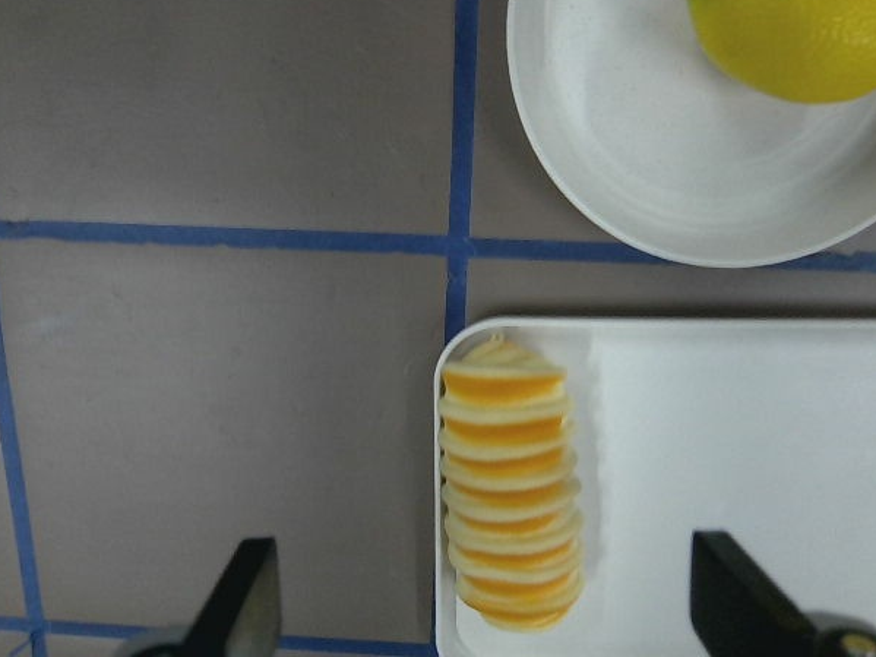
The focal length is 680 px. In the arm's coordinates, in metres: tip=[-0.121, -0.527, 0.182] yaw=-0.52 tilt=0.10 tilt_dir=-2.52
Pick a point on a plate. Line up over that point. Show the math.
Plate: pixel (711, 173)
Where the gripper would land: (470, 364)
Gap right in the picture ≈ 0.111 m
Gap up in the picture ≈ 0.083 m
Picture right, in the arm's axes = (cos(yaw), sin(yaw)) = (cos(-0.52), sin(-0.52)) = (0.868, -0.497)
Picture up, in the arm's axes = (-sin(yaw), cos(yaw)) = (0.497, 0.868)
Move = gap right × picture right + gap up × picture up = 0.111 × (0.868, -0.497) + 0.083 × (0.497, 0.868) = (0.138, 0.017) m
Target = tip + move = (-0.121, -0.527) + (0.138, 0.017) = (0.017, -0.510) m
Distance to move = √(0.138² + 0.017²) = 0.139 m
Lined up already (within 0.02 m)? 0.139 ≥ 0.02, so no
